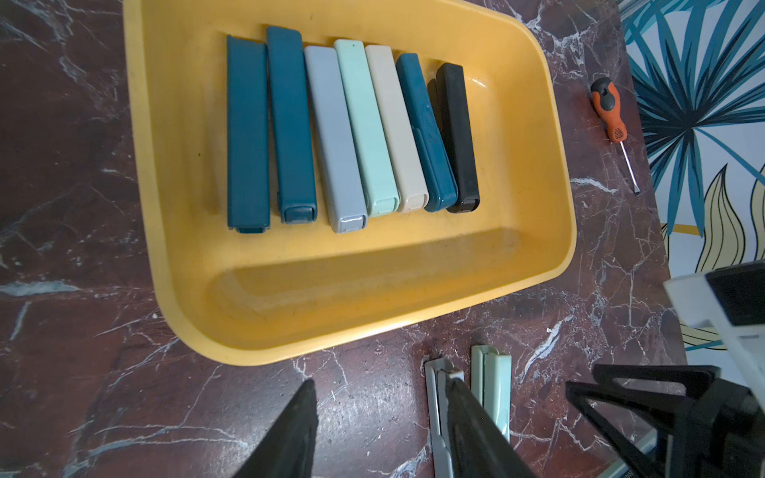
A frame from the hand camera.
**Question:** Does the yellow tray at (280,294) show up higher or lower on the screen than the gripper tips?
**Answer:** higher

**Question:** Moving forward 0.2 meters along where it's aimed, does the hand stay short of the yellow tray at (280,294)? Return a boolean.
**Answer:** false

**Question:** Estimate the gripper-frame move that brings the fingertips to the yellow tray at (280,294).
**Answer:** left: 8.2 centimeters / down: 4.9 centimeters / forward: 11.3 centimeters

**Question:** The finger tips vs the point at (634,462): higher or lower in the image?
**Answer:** higher

